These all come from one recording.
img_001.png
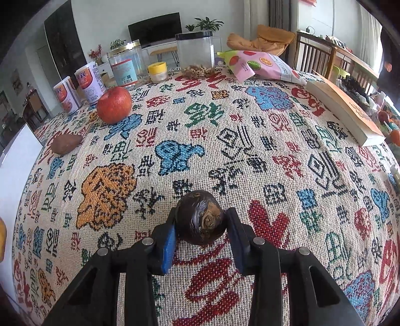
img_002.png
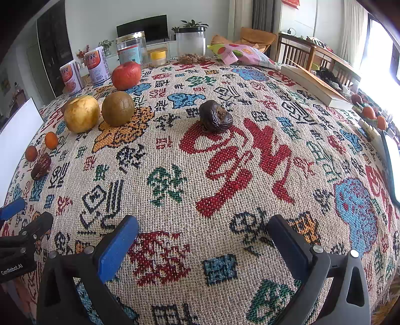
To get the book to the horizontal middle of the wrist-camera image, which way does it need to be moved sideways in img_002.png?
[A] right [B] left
B
